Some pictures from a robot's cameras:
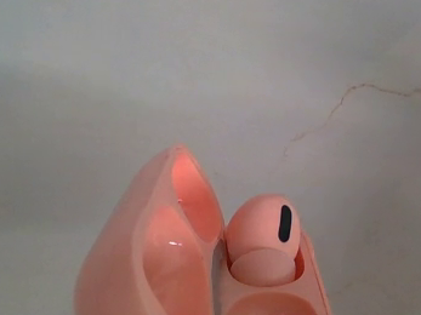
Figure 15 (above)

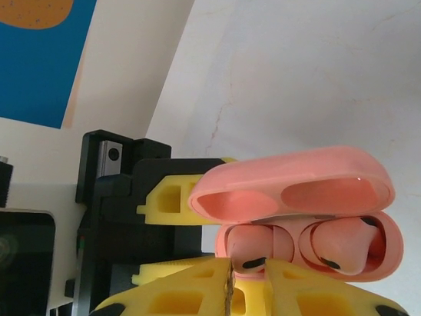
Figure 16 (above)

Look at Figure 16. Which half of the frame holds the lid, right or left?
Right.
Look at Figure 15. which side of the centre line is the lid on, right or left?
Left.
